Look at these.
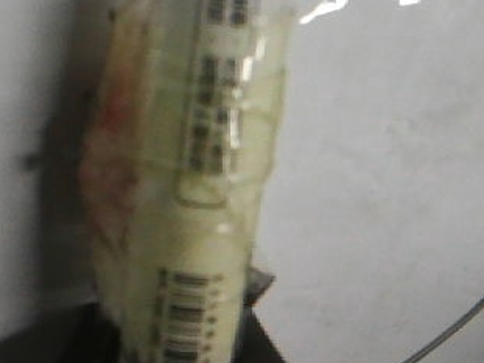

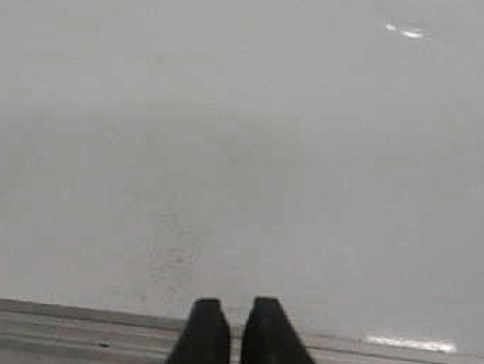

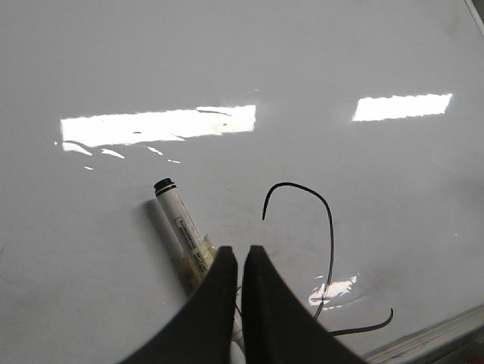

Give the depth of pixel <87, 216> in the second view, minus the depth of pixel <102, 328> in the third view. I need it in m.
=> -0.038
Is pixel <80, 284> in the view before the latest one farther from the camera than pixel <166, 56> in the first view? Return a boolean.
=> true
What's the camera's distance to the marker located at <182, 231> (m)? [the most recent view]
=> 0.249
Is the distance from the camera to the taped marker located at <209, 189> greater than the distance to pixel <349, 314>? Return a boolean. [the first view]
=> false
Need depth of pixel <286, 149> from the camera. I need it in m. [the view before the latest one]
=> 0.184
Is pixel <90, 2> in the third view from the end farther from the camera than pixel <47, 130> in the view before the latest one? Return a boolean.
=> false
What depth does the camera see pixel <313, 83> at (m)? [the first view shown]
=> 0.111
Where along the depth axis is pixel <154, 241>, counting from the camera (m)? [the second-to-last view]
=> 0.177
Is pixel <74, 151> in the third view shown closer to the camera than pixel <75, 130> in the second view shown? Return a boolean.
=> false
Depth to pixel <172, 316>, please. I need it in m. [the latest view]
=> 0.238
